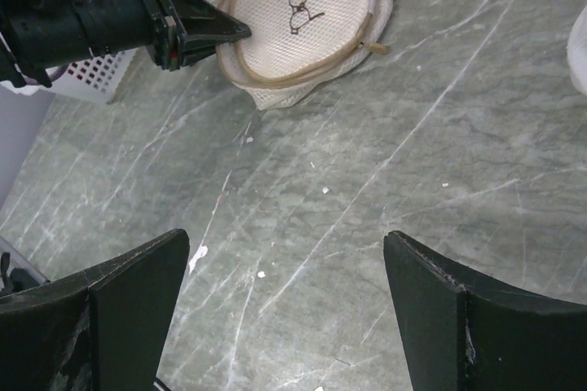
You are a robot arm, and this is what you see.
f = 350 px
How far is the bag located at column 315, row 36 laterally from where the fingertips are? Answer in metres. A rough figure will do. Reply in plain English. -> The lateral offset of the bag located at column 315, row 36 from the gripper fingertips is 0.02 metres to the right.
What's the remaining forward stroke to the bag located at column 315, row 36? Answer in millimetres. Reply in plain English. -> The along-axis distance from the fingertips to the bag located at column 315, row 36 works out to 250 millimetres.
